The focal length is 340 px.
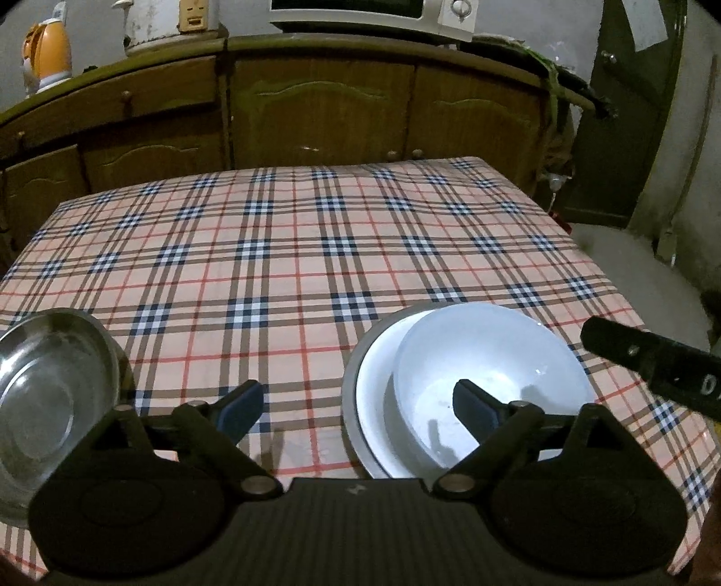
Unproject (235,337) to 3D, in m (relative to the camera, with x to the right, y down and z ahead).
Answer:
(-0.107, 0.025, 0.273)

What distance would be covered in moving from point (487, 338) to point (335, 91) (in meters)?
0.592

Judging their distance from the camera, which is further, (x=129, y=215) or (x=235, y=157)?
(x=235, y=157)

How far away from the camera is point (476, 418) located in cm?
11.9

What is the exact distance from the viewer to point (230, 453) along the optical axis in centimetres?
7.2

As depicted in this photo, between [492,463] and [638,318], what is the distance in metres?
0.434

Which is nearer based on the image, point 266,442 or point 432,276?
point 266,442

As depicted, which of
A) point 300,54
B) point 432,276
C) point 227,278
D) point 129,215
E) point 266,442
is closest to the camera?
point 266,442

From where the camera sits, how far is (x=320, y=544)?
0.044m

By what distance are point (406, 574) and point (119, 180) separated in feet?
2.834

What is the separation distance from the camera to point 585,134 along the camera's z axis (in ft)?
3.868

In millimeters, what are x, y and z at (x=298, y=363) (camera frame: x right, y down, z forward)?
(-50, 43, 262)

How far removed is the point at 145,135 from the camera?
54.5 cm

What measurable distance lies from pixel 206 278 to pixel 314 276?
113 mm

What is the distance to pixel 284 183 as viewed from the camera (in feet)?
1.594

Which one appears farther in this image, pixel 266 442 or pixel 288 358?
pixel 288 358

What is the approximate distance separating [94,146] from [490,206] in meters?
0.844

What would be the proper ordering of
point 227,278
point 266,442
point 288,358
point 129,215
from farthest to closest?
point 129,215 → point 227,278 → point 288,358 → point 266,442

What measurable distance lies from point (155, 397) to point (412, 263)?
0.294 m

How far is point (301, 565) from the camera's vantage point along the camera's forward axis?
4.0 cm

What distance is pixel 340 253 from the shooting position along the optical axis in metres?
0.373

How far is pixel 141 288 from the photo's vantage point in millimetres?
301

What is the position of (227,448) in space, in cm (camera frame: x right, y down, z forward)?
(-3.3, 3.5, 7.3)
